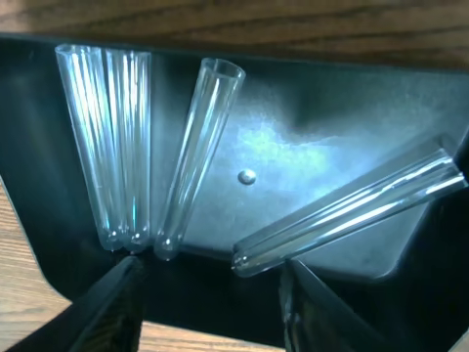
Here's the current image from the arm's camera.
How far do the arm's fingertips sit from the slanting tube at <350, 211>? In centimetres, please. Around 8.3 cm, I'd say.
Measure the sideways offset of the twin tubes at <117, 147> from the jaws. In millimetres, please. For the twin tubes at <117, 147>: 46 mm left.
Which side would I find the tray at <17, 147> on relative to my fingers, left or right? Looks like left.
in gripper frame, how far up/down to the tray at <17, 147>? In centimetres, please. Shift 2.6 cm up.
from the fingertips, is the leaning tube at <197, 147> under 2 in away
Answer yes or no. No.
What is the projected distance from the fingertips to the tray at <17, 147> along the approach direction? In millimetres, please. I'd say 40 mm.
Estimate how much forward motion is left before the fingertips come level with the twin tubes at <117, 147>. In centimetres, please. Roughly 6.8 cm ahead of the tips.
